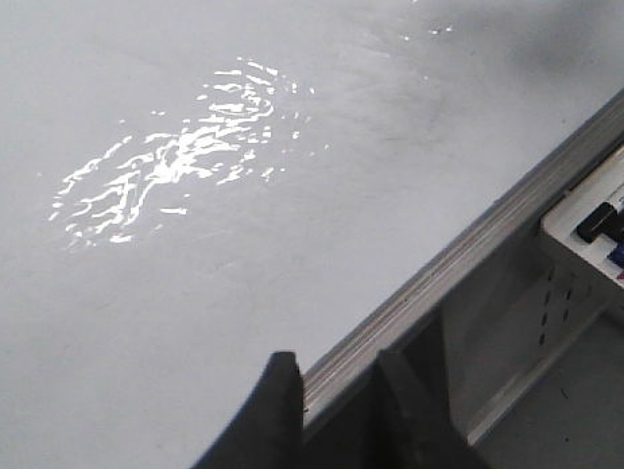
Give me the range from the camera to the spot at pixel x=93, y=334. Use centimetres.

26.5 centimetres

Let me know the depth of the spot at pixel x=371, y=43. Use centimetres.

30.3 centimetres

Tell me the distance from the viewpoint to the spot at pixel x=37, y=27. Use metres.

0.250 metres

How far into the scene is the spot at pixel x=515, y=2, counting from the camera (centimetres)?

33.1 centimetres

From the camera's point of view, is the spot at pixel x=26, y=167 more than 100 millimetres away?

Yes

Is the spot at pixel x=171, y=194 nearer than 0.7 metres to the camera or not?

Yes

